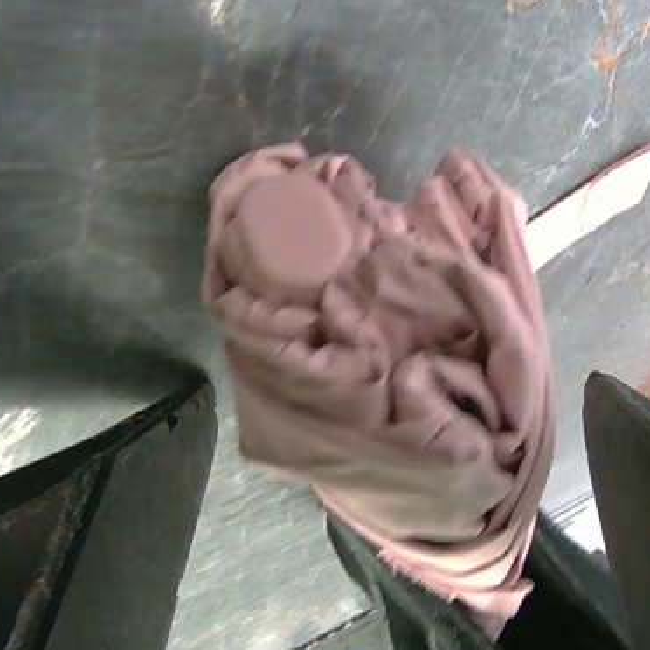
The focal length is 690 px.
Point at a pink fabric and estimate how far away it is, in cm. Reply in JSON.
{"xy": [390, 380], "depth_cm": 10.0}
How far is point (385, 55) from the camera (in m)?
0.121
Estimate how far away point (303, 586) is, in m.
0.287
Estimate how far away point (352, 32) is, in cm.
11.3
